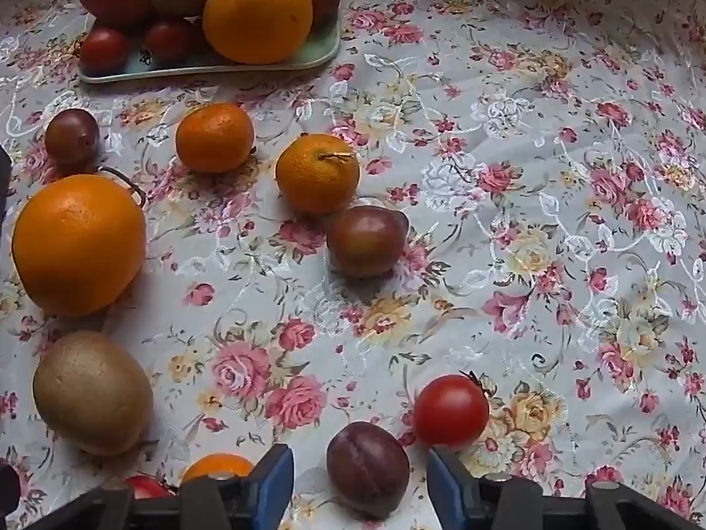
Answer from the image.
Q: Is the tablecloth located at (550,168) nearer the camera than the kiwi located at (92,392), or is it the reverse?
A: the kiwi
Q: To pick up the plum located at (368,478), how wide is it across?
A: ~0.038 metres
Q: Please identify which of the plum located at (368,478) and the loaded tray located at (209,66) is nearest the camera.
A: the plum
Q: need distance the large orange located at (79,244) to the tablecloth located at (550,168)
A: ~0.262 metres
